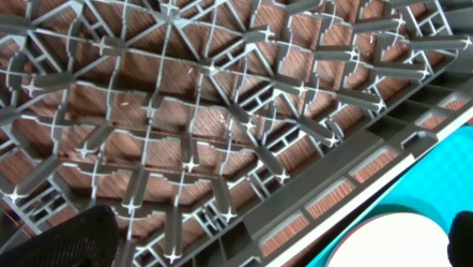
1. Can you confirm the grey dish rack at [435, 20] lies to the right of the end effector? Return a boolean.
true
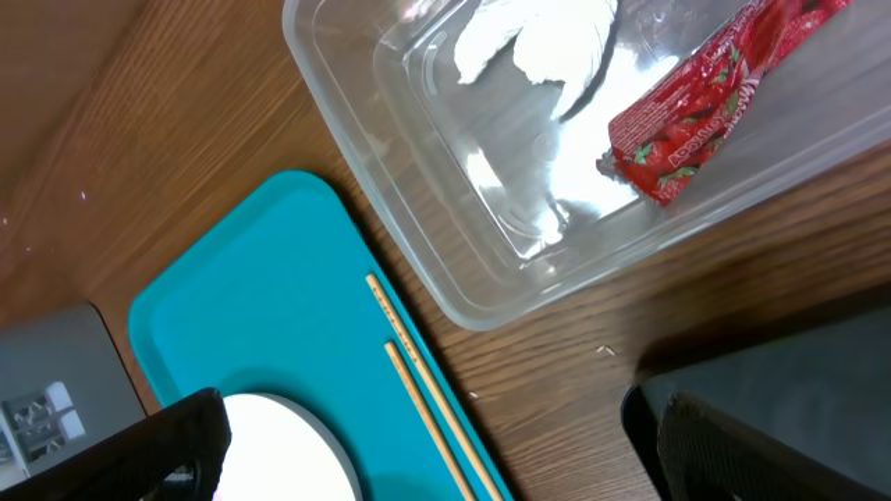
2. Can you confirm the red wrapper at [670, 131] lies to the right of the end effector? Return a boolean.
true
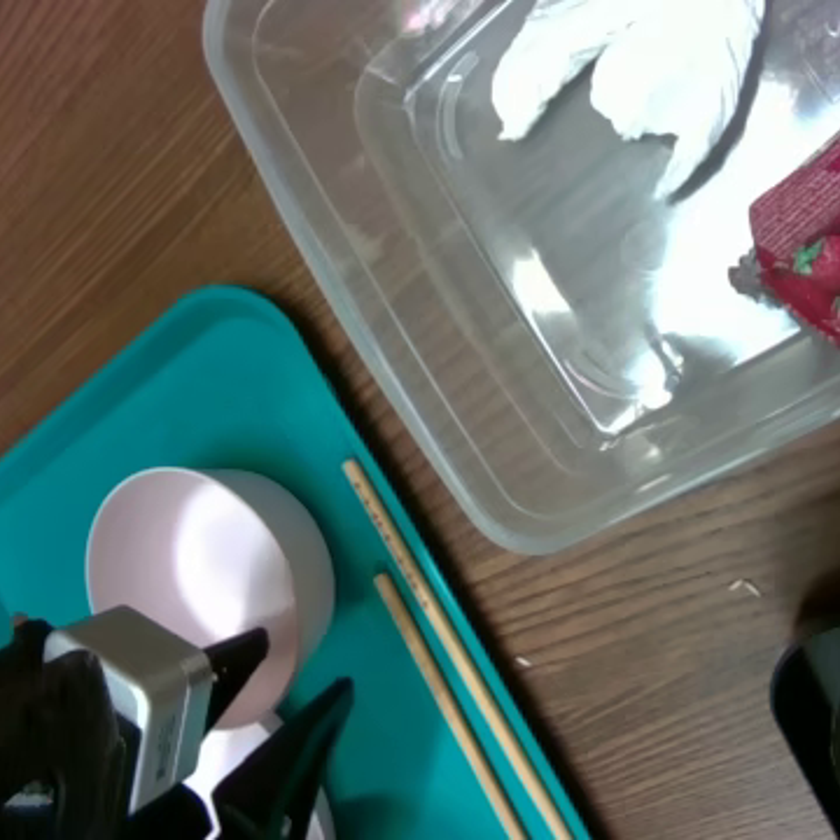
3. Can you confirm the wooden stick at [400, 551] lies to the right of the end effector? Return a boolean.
false
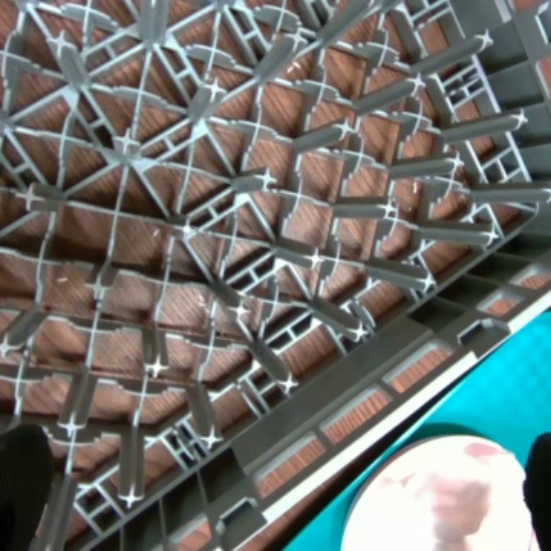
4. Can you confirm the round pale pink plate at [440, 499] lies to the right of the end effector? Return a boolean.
true
